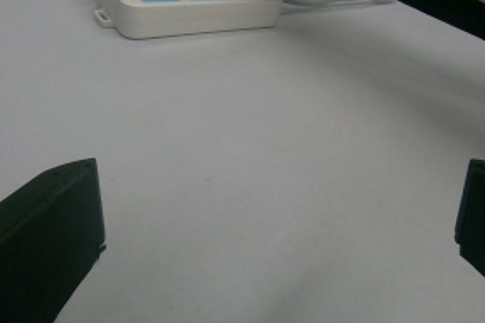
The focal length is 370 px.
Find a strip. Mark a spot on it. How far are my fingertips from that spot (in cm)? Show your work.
Where the fingertips would meet: pixel (277, 170), depth ≈ 11.4 cm
Strip: pixel (189, 0), depth ≈ 30.3 cm
Forward = object depth - fingertip depth = 30.3 - 11.4 = 18.9 cm
Right of the fingertips ≈ -5.7 cm
Down from the fingertips ≈ -12.9 cm
Distance = √(forward² + right² + down²) = √(18.9² + (-5.7)² + (-12.9)²) = 23.6 cm
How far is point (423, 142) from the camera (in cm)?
28.6
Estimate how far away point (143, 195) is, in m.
0.186
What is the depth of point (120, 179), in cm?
19.0
